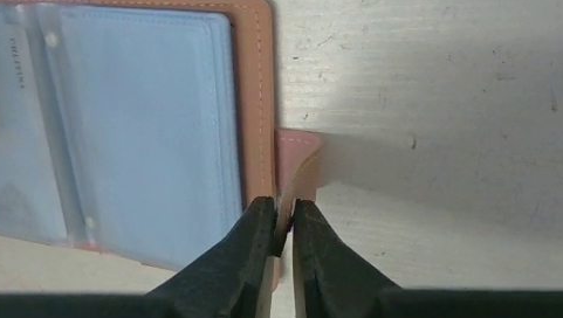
Prompt: Work out how far the surface at [16, 270] is from the camera's viewpoint. Round it. Tell me briefly.
Response: 10 inches, roughly.

Prompt: Estimate the camera's range to the surface at [274, 298]. Round it. Tell me briefly.
Response: 8 inches from the camera.

Prompt: How far is the surface at [16, 233] from me, looking through this camera? Round it. Tell me briefly.
Response: Somewhere near 9 inches.

